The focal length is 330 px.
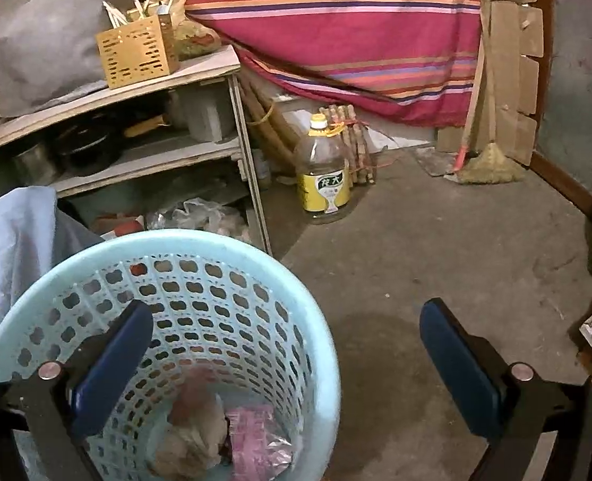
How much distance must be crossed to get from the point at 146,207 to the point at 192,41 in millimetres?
510

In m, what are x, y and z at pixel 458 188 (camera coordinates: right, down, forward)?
(0.628, -0.190, 1.144)

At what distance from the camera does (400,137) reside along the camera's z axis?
4.315 feet

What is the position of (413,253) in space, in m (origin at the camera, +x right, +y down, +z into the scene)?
(0.350, 0.043, 0.933)

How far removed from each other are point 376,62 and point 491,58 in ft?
1.810

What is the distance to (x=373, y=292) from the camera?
846 millimetres

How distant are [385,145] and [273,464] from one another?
128.4cm

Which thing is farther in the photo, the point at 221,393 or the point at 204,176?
the point at 204,176

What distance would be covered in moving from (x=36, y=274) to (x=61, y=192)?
53.5cm

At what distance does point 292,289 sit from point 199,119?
63.7 cm

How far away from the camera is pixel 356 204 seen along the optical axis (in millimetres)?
1128

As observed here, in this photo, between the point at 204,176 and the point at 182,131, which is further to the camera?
the point at 204,176

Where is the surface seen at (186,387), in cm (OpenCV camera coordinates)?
(-12.9, 17.9, 35.0)

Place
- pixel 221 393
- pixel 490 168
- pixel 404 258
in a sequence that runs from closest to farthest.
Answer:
1. pixel 221 393
2. pixel 404 258
3. pixel 490 168

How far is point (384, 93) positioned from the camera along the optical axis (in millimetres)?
1065

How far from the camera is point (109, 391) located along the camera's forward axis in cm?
7.4

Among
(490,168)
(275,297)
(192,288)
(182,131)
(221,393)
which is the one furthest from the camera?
(490,168)

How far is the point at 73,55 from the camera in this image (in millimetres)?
525

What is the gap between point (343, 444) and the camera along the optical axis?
56.5cm

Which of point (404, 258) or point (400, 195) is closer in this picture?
point (404, 258)

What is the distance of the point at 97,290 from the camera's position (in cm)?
25.0

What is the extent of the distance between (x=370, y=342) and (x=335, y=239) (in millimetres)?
369

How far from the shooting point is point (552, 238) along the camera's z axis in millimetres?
889
